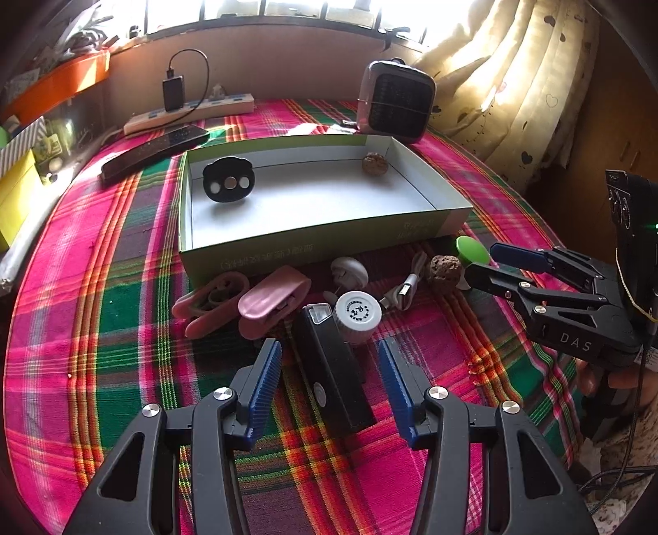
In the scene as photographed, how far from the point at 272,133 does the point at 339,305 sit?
0.299 m

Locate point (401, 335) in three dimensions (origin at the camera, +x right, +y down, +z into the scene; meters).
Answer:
(0.047, 0.036, 0.155)

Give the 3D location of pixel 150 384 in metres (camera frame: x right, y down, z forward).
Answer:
(-0.102, 0.060, 0.109)

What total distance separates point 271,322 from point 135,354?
91 millimetres

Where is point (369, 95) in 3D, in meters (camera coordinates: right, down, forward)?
(0.059, -0.272, 0.300)

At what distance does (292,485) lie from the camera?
0.094m

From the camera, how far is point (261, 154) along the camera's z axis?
9.20 inches

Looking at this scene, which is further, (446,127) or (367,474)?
(446,127)

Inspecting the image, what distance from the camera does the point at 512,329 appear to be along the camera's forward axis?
172 millimetres

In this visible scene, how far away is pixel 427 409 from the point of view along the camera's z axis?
6.9 centimetres

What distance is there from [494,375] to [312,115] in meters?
0.483

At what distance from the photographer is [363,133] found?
35.3cm

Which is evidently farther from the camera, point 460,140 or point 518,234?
point 460,140

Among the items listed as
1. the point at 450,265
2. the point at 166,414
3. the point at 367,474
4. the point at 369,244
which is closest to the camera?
the point at 166,414

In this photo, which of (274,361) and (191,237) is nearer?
(274,361)

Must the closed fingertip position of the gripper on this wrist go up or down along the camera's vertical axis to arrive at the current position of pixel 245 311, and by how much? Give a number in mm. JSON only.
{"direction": "up", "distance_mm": 19}

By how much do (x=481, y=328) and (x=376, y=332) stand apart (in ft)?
0.294

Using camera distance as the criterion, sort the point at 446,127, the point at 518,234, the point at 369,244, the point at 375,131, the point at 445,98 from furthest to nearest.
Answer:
the point at 446,127
the point at 445,98
the point at 375,131
the point at 518,234
the point at 369,244

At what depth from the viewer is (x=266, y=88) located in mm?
459

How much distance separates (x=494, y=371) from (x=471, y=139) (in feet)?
2.599

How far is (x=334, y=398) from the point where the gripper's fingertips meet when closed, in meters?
0.034

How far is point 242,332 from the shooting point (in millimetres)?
130

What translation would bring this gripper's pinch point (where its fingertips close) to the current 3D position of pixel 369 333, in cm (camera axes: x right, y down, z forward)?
(2.3, -0.5, 0.7)

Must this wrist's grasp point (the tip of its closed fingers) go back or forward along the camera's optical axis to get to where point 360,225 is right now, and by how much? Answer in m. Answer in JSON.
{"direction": "forward", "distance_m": 0.031}

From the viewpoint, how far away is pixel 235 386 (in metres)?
0.081

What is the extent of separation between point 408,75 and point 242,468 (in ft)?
1.510

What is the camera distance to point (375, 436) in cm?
11.5
